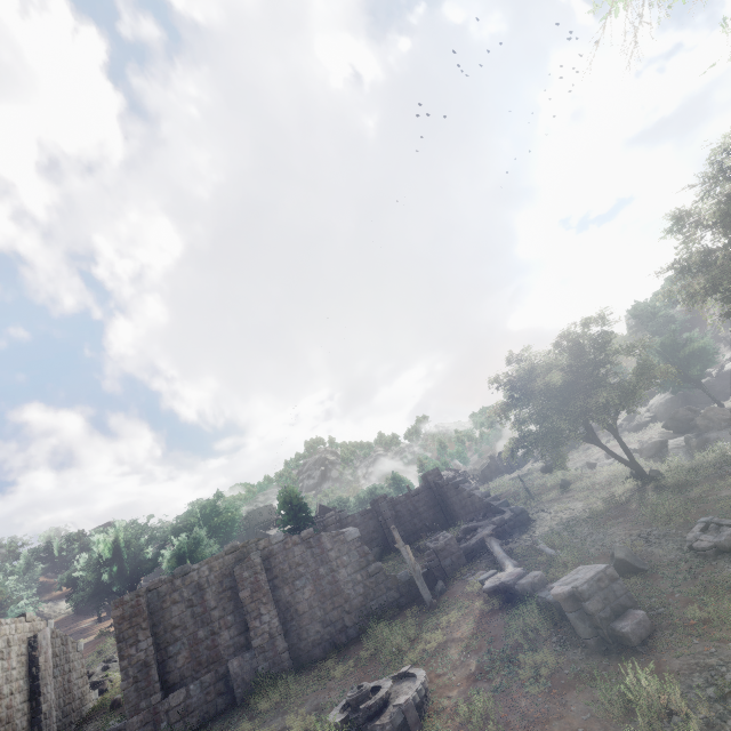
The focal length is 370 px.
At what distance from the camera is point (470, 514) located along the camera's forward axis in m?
25.4

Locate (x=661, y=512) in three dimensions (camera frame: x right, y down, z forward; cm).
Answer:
(1135, 562, 1399)

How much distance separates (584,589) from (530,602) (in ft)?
8.05

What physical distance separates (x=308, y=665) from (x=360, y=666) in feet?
10.3

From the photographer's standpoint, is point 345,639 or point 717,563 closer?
point 717,563

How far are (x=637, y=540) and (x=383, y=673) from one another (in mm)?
10327

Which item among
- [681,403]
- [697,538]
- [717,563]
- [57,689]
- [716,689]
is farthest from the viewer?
[681,403]

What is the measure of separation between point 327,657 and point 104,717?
46.5 feet

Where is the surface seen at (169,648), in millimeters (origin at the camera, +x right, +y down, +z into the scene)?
(-8454, 12200, 15773)

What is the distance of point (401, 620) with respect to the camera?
53.1ft

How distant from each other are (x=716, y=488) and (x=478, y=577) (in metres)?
10.1

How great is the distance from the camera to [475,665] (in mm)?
11055

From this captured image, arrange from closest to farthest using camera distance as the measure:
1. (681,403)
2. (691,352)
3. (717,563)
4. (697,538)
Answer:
(717,563) < (697,538) < (691,352) < (681,403)

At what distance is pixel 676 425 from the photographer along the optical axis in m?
48.9

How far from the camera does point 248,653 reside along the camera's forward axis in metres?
15.8

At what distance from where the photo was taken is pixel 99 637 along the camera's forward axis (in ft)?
145

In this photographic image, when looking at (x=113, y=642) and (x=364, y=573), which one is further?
(x=113, y=642)

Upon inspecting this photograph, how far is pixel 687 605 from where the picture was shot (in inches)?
376

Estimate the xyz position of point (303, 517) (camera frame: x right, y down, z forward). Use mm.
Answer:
(-7190, 17613, 42219)

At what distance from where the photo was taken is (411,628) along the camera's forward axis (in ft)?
48.4

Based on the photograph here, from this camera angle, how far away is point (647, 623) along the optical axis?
8.97 m

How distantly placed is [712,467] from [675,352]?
51693mm

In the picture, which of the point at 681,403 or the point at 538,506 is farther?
the point at 681,403
